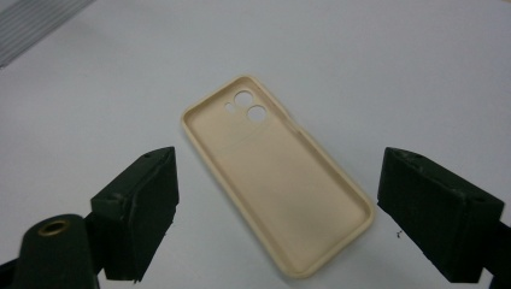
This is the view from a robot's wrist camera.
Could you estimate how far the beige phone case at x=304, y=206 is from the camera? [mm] 198
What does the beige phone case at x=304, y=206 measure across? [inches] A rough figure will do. 3
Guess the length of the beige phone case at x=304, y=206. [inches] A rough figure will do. 7
